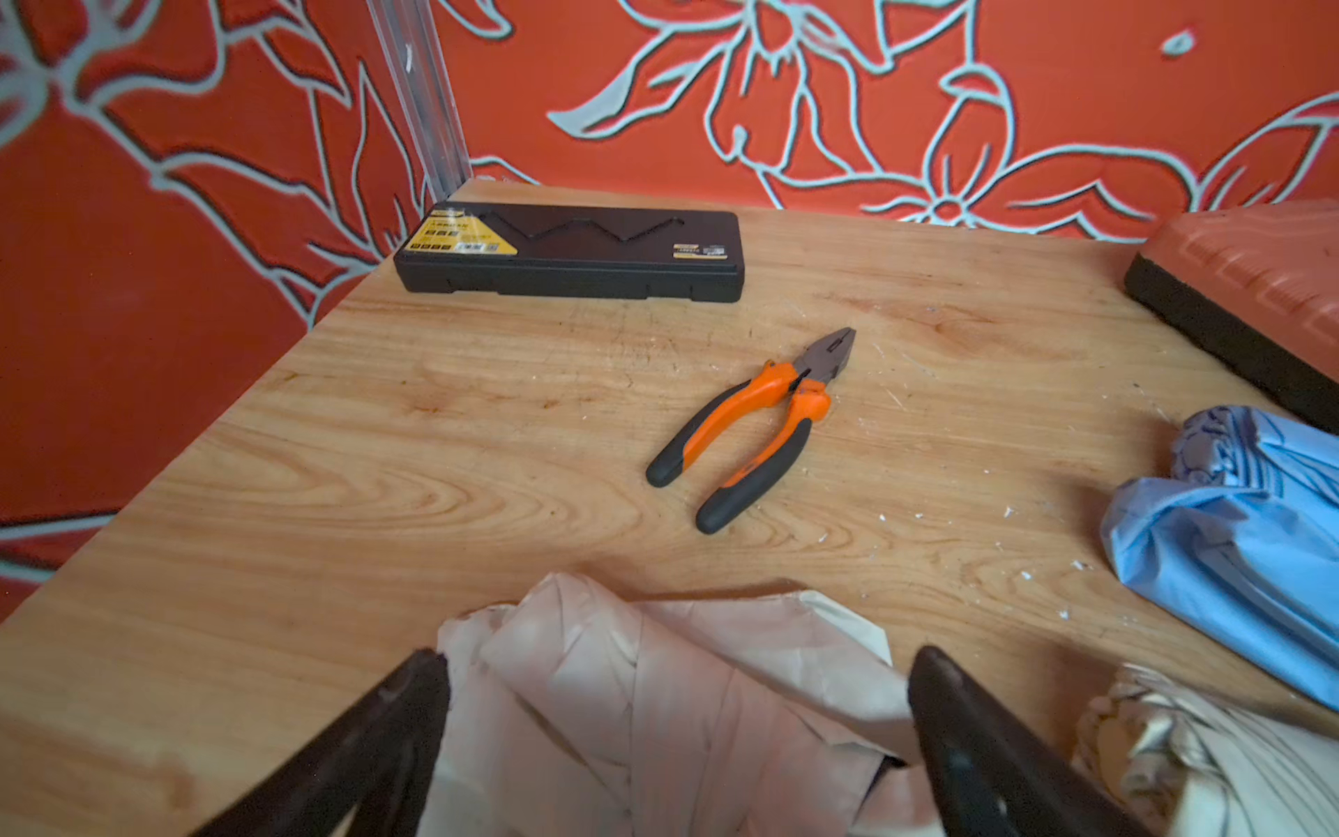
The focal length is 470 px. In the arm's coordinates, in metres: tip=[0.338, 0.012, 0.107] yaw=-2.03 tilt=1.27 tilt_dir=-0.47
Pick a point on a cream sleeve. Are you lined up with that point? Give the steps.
Cream sleeve: pixel (616, 732)
Spot straight below the gripper: (674, 732)
Error right in the picture ≈ -0.016 m
Error up in the picture ≈ 0.000 m
Picture right, in the arm's axes = (cos(yaw), sin(yaw)) = (cos(-2.03), sin(-2.03)) = (-0.443, -0.896)
Picture up, in the arm's axes = (-sin(yaw), cos(yaw)) = (0.896, -0.443)
Move = error right × picture right + error up × picture up = -0.016 × (-0.443, -0.896) + 0.000 × (0.896, -0.443) = (0.007, 0.014) m
Goal = tip + move = (0.338, 0.012) + (0.007, 0.014) = (0.345, 0.026) m
Distance to move = √(0.007² + 0.014²) = 0.016 m
Lined up (within 0.02 m)? 0.016 < 0.02, so yes
